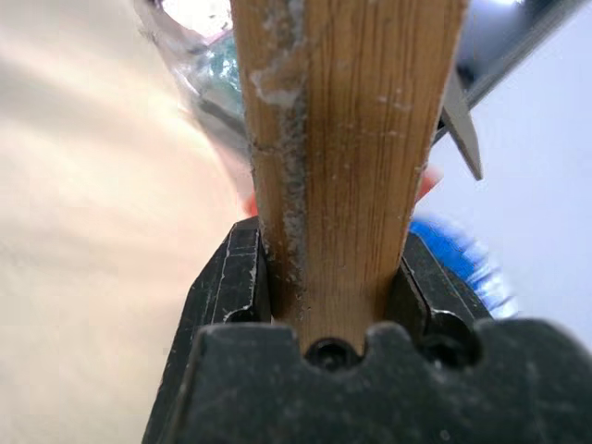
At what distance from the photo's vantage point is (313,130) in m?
0.062

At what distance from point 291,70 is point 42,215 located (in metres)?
0.203

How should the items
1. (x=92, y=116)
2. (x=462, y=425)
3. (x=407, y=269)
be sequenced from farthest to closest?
(x=92, y=116) → (x=407, y=269) → (x=462, y=425)

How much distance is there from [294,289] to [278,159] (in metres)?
0.029

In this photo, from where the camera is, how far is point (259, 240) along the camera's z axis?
8.5 centimetres

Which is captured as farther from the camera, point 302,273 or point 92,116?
point 92,116

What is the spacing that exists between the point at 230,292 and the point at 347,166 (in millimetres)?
30

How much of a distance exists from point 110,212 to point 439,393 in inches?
9.41

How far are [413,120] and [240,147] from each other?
0.320 meters

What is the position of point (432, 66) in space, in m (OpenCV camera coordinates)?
(0.024, -0.026, 0.061)

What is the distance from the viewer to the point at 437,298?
65 mm

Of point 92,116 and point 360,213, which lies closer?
point 360,213

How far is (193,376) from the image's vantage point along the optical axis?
5.4 centimetres

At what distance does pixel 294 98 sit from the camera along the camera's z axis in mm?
64

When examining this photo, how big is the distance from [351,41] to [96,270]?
19.2 centimetres

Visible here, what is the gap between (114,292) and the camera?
19.8 centimetres

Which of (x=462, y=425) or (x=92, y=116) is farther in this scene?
(x=92, y=116)

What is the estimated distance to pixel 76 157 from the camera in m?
0.261

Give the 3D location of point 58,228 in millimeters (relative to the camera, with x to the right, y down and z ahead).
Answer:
(-133, 4, 207)

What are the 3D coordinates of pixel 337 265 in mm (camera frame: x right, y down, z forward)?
(9, 9, 73)

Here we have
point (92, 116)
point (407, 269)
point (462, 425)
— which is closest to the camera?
point (462, 425)

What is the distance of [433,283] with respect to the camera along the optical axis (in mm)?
69

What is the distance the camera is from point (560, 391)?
5.3cm
